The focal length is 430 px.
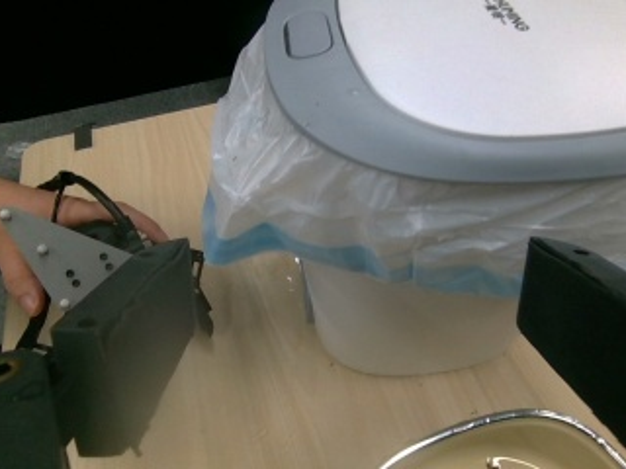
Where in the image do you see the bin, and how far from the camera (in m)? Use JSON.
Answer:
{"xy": [493, 88], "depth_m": 0.164}

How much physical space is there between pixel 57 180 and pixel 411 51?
30.5cm

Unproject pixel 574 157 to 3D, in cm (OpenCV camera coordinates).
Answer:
(9.1, -2.7, 14.6)

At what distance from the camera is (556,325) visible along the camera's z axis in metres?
0.085

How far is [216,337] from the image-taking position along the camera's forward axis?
0.371m

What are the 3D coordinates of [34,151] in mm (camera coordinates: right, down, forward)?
(-343, -103, 526)

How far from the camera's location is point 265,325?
14.85 inches

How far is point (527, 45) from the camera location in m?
0.183

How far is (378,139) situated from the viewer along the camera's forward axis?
6.02 inches

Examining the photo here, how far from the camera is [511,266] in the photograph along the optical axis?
6.78 inches

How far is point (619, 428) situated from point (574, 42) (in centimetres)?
17.8

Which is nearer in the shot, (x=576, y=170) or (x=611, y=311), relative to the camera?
(x=611, y=311)

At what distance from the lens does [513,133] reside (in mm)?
148

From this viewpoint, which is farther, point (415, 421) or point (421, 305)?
point (415, 421)

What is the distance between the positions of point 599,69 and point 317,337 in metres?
0.277

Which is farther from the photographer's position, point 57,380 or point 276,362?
point 276,362

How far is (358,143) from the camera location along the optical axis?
0.154 meters

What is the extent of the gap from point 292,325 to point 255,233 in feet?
0.631
